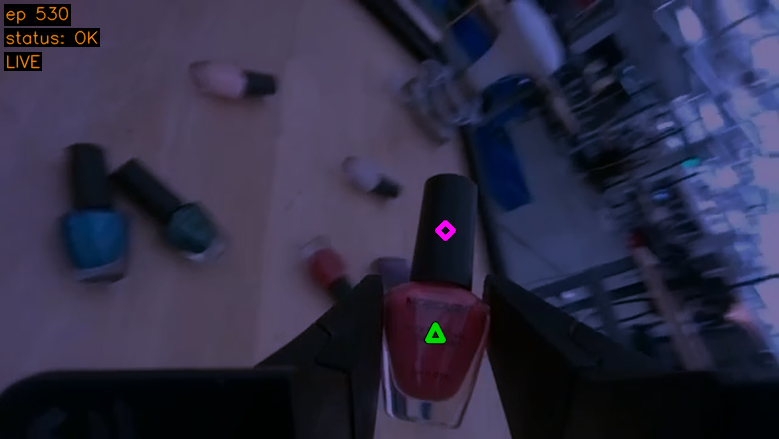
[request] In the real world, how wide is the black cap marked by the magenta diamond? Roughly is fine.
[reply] 14 millimetres
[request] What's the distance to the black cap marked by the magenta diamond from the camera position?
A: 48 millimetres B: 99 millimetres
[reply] B
